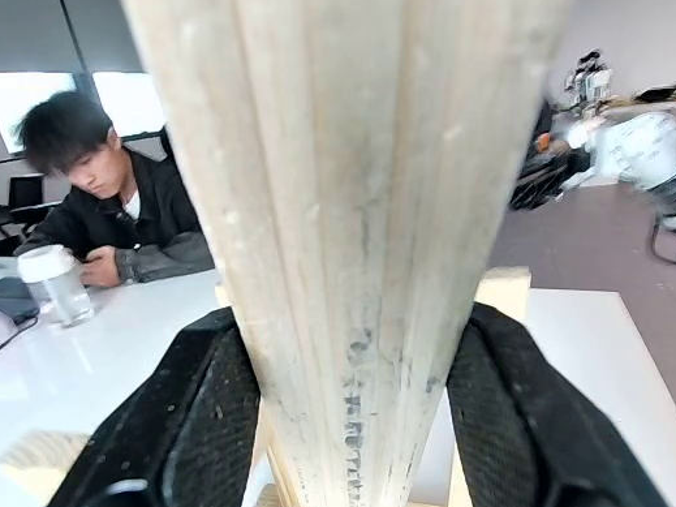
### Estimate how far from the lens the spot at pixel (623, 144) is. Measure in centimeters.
About 37.0 cm from the camera.

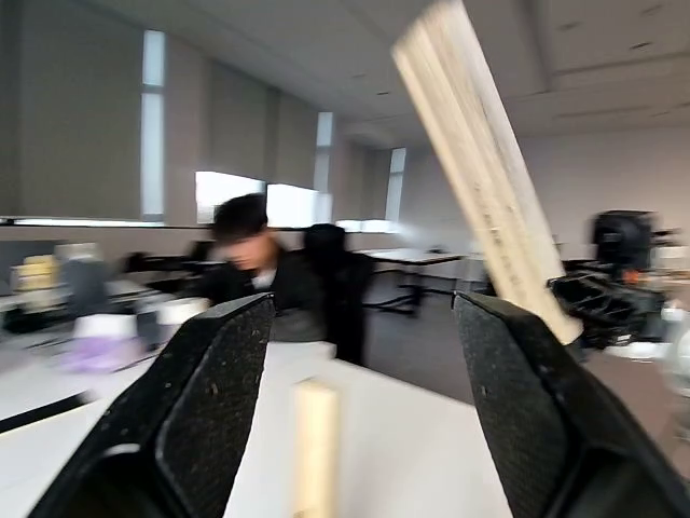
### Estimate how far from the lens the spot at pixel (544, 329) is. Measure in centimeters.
About 6.6 cm from the camera.

